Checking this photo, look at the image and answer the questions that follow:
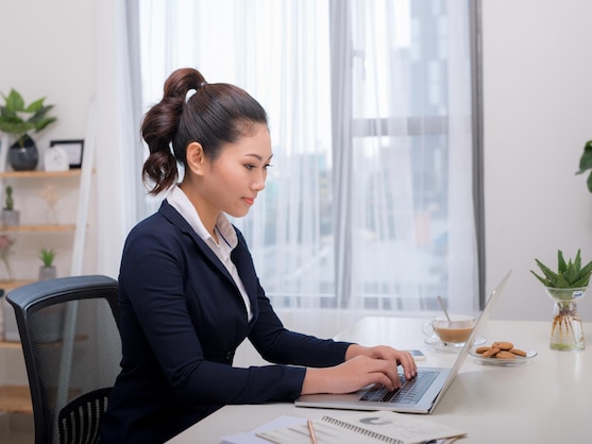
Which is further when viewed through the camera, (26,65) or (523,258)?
(26,65)

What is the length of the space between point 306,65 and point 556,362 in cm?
197

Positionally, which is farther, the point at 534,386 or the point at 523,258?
the point at 523,258

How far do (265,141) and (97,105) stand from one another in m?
2.07

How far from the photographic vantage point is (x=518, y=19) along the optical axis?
2.98 m

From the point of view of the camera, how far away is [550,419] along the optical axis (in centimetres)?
119

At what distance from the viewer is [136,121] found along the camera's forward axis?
3476 millimetres

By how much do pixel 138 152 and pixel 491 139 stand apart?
1586 millimetres

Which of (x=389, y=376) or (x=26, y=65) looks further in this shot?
(x=26, y=65)

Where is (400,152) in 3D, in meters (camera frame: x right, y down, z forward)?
(0.44, -0.29, 3.12)

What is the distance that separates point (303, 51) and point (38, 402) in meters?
2.14

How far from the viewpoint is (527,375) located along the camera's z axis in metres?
1.49

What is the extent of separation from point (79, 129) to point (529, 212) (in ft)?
6.86

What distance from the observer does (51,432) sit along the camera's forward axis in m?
1.48

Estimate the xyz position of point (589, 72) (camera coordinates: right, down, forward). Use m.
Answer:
(1.15, -0.59, 2.93)

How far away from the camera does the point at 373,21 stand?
3.13 m

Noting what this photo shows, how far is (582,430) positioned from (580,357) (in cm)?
55

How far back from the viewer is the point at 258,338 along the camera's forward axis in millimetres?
1729

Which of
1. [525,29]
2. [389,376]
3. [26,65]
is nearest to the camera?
[389,376]

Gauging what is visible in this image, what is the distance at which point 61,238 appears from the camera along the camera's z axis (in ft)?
12.0

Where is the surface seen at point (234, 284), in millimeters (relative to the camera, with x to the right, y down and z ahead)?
(-127, 128, 1538)

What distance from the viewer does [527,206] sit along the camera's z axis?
300 centimetres

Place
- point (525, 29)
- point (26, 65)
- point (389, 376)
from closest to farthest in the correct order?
point (389, 376), point (525, 29), point (26, 65)
